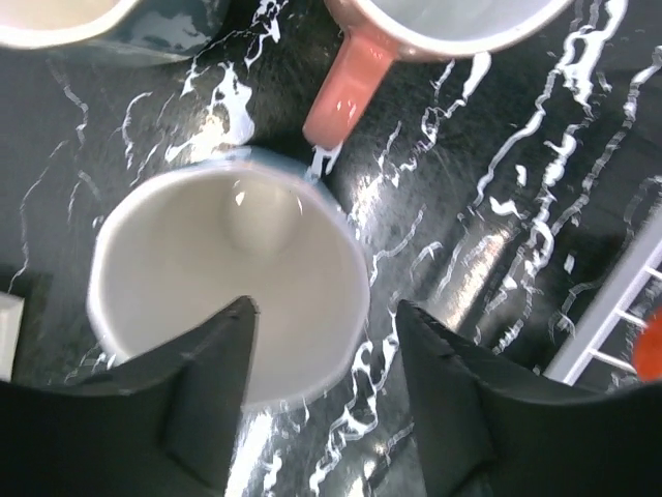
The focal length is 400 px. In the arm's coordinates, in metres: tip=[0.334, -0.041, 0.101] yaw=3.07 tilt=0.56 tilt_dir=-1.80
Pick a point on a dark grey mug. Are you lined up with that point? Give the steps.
Dark grey mug: pixel (116, 31)
Going straight down, the gripper lands at: (326, 301)
Error right in the image ≈ -0.054 m
Error up in the image ≈ 0.085 m
Image right, in the arm's axes = (cos(yaw), sin(yaw)) = (cos(3.07), sin(3.07)) = (-0.997, 0.072)
Image up, in the arm's axes = (-sin(yaw), cos(yaw)) = (-0.072, -0.997)
Move = error right · image right + error up · image up = -0.054 · (-0.997, 0.072) + 0.085 · (-0.072, -0.997) = (0.048, -0.089) m
Target = tip + move = (0.334, -0.041) + (0.048, -0.089) = (0.382, -0.130) m
Length of the move = √(0.048² + (-0.089)²) = 0.101 m
Lined up (within 0.02 m)? 0.101 ≥ 0.02, so no
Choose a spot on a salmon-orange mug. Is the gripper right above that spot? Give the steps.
Salmon-orange mug: pixel (387, 31)
Going straight down, the gripper lands at: (326, 301)
Error right in the image ≈ 0.014 m
Error up in the image ≈ 0.088 m
Image right, in the arm's axes = (cos(yaw), sin(yaw)) = (cos(3.07), sin(3.07)) = (-0.997, 0.072)
Image up, in the arm's axes = (-sin(yaw), cos(yaw)) = (-0.072, -0.997)
Move = error right · image right + error up · image up = 0.014 · (-0.997, 0.072) + 0.088 · (-0.072, -0.997) = (-0.020, -0.087) m
Target = tip + move = (0.334, -0.041) + (-0.020, -0.087) = (0.314, -0.128) m
Length of the move = √((-0.020)² + (-0.087)²) = 0.089 m
Lined up (within 0.02 m)? 0.089 ≥ 0.02, so no
